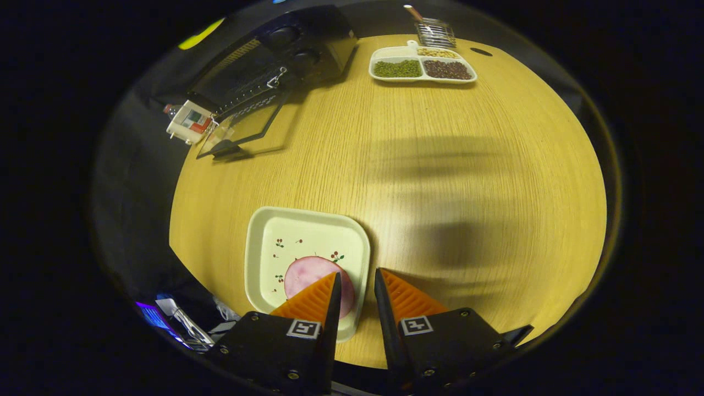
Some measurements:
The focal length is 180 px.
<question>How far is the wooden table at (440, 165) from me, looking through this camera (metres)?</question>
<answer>~0.15 metres</answer>
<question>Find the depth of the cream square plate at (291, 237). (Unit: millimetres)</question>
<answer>~183 millimetres</answer>
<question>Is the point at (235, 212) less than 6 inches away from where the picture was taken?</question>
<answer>no</answer>
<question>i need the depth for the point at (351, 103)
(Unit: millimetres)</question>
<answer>~207 millimetres</answer>
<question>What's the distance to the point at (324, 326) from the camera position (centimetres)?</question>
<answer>~7 centimetres</answer>
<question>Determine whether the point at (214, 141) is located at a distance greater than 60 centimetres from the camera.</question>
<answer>no</answer>
